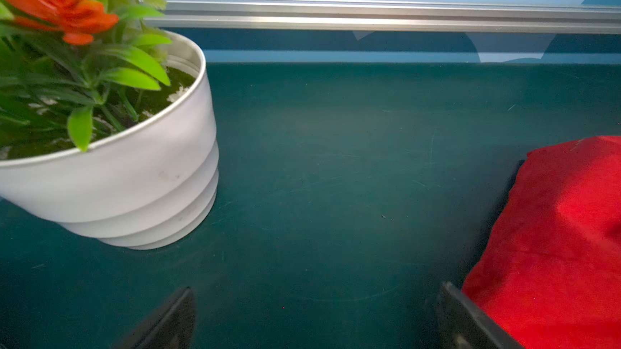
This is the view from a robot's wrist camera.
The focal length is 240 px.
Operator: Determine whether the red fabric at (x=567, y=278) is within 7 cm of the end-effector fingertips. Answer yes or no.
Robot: No
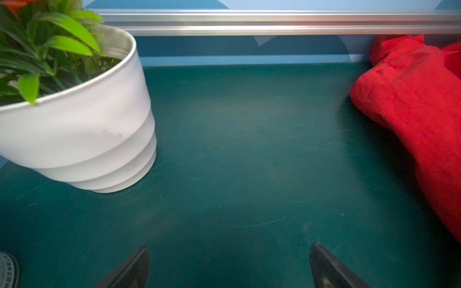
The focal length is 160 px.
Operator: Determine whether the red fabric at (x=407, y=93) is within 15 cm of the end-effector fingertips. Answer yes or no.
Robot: No
